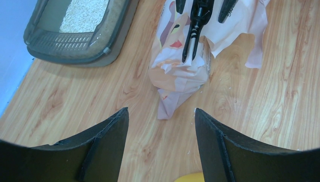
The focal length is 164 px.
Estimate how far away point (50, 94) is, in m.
0.426
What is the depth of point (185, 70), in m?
0.210
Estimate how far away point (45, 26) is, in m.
0.429
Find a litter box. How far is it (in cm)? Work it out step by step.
Position in the image: (72, 41)
Edges: (23, 33), (127, 33)
Size in pixels = 127 - 23 = 104 px
Actual size ≈ 24.9 cm
Distance from the camera = focal length × actual size / size in pixels = 164 × 24.9 / 104 = 39.3 cm
